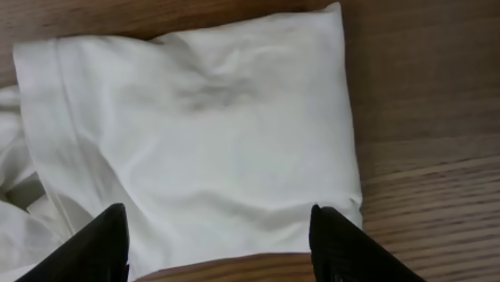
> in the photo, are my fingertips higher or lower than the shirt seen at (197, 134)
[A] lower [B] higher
[A] lower
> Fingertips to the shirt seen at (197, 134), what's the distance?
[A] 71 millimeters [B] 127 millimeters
[B] 127 millimeters
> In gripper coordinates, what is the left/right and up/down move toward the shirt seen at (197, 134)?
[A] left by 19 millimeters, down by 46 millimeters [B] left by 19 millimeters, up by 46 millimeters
[A] left by 19 millimeters, down by 46 millimeters
